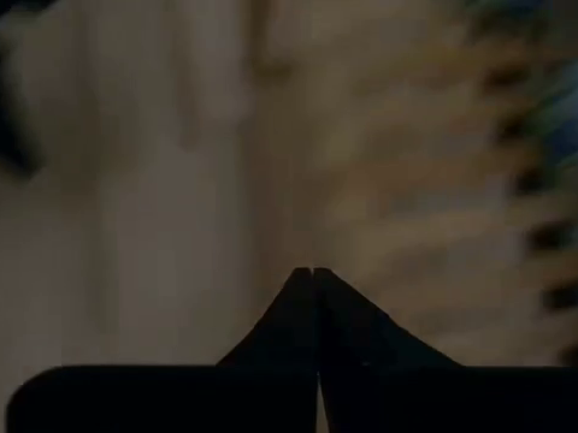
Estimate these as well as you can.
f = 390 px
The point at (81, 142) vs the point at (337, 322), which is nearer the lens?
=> point at (337, 322)
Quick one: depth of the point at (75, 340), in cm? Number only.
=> 28.4
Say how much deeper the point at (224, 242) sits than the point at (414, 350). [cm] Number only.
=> 25.9
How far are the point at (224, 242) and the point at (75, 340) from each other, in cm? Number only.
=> 13.4
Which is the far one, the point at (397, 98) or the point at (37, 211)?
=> point at (397, 98)
